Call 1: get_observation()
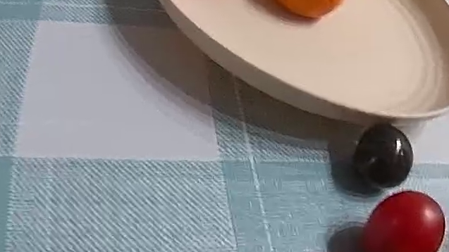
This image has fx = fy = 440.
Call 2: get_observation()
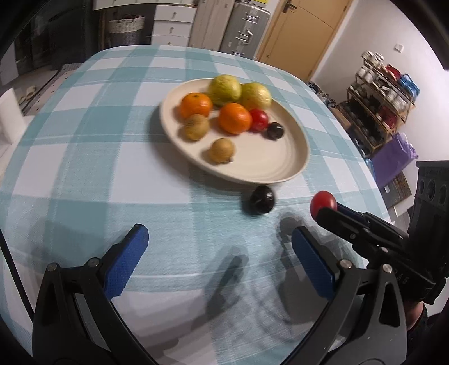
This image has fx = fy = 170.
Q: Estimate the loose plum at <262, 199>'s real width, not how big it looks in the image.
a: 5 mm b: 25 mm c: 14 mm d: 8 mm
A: b
